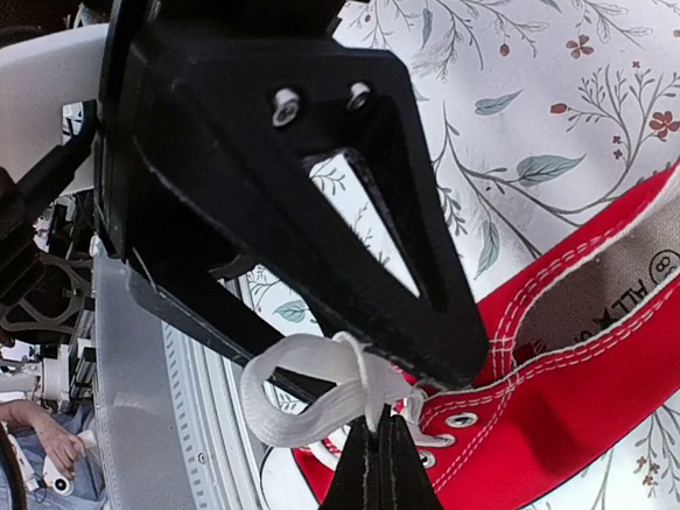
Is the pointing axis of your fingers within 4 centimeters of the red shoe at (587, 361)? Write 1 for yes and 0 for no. 0
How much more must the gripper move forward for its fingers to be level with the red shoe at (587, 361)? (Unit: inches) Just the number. 0.6
